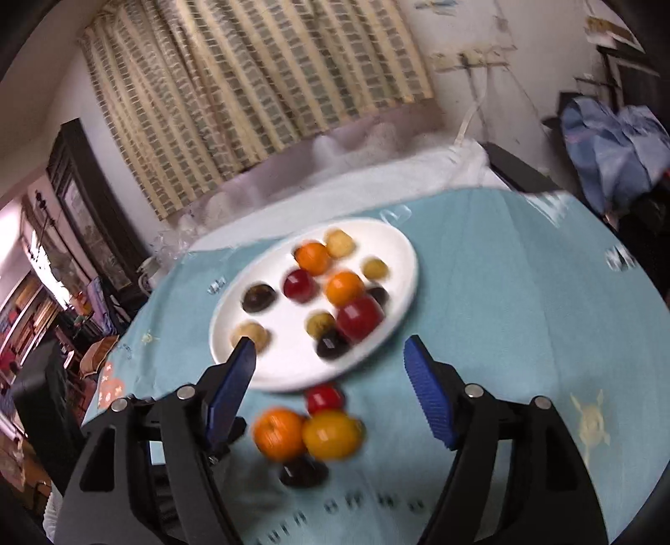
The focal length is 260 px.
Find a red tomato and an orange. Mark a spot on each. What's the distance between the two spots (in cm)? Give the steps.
Red tomato: pixel (324, 396), depth ≈ 18.3 cm
Orange: pixel (345, 286), depth ≈ 25.4 cm
Gap in the image plane ≈ 8.4 cm
Depth gap = 25.4 - 18.3 = 7.1 cm
Total distance = sqrt(gap in the image plane^2 + depth gap^2) = sqrt(8.4^2 + 7.1^2) = 11.0 cm
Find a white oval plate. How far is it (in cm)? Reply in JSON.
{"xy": [289, 366], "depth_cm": 24.1}
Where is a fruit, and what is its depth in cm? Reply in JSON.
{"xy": [331, 436], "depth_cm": 14.7}
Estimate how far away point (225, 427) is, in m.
0.071
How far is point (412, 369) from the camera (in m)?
0.104
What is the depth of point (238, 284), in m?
0.359
